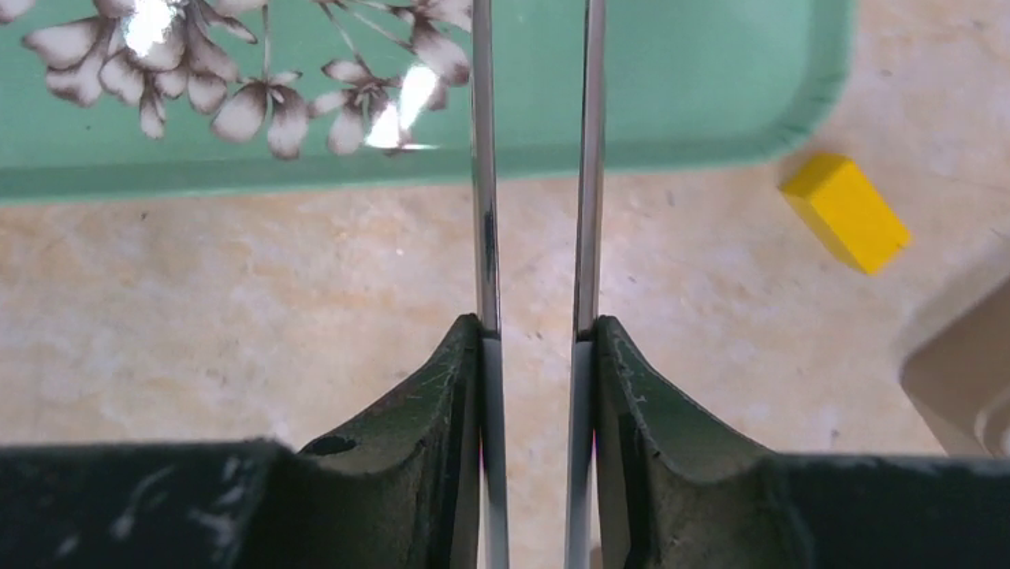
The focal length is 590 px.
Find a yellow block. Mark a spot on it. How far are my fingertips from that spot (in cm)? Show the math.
Where the fingertips would meet: pixel (545, 326), depth ≈ 14.9 cm
Yellow block: pixel (835, 200), depth ≈ 24.5 cm
Ahead = object depth − fingertip depth = 24.5 − 14.9 = 9.6 cm
Right of the fingertips ≈ 11.8 cm
Down from the fingertips ≈ -3.9 cm
Distance = √(ahead² + right² + down²) = √(9.6² + 11.8² + (-3.9)²) = 15.7 cm
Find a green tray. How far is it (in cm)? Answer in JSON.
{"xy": [163, 56], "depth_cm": 21.7}
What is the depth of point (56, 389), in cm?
24.7
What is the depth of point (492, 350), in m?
0.12
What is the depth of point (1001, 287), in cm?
29.4
